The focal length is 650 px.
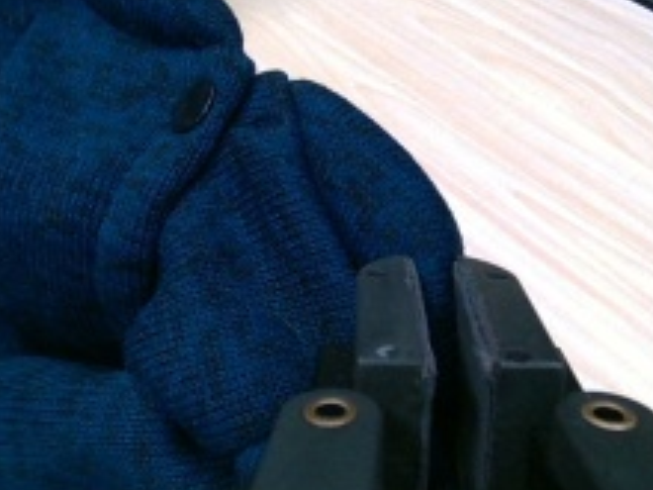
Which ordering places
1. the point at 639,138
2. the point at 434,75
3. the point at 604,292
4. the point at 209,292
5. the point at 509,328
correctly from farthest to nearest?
the point at 434,75 → the point at 639,138 → the point at 604,292 → the point at 209,292 → the point at 509,328

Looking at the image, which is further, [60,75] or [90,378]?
[60,75]

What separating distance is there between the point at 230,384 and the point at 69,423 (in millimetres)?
29

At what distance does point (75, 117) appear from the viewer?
130 millimetres

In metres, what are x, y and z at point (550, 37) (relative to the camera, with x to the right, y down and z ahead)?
(0.126, -0.117, 0.358)

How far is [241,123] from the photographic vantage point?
11.8 cm

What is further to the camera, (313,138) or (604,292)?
(604,292)

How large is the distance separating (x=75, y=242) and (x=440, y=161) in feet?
0.679

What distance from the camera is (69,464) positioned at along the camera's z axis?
0.338ft

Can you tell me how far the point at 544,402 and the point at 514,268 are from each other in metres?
0.197

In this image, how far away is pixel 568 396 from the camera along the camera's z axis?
69mm

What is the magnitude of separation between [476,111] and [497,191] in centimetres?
5.4

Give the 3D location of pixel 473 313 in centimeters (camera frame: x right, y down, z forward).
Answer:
(2.0, 0.9, 8.4)

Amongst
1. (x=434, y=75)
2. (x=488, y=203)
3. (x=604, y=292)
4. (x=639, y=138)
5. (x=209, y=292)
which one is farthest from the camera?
(x=434, y=75)

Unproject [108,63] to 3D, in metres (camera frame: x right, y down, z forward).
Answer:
(-0.045, -0.038, 0.137)

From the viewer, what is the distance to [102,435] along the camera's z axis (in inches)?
3.98

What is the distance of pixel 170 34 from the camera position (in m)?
0.137

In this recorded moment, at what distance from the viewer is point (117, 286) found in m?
0.113

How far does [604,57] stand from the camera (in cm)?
34.7

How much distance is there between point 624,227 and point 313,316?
0.716ft

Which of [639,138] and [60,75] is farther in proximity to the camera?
[639,138]

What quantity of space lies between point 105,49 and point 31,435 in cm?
8.0

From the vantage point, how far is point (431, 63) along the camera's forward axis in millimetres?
342
